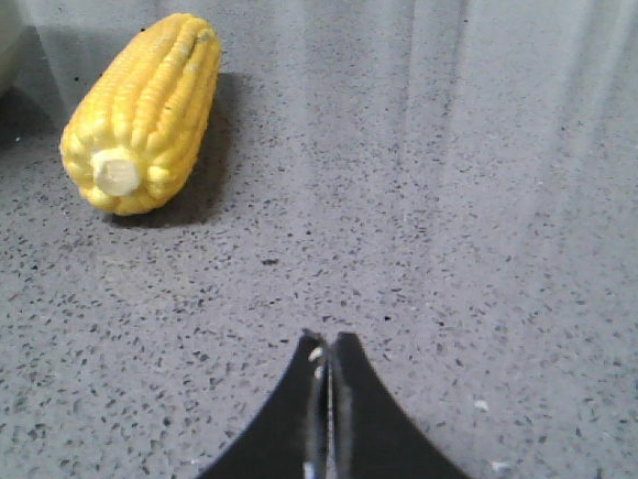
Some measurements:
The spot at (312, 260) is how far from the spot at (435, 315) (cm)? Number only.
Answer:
5.0
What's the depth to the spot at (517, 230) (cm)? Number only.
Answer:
21.7
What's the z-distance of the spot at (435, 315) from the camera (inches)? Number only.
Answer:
7.1
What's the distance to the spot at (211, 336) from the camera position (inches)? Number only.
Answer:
6.9
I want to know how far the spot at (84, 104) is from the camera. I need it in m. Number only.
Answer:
0.207
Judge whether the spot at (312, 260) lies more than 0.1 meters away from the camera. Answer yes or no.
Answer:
Yes
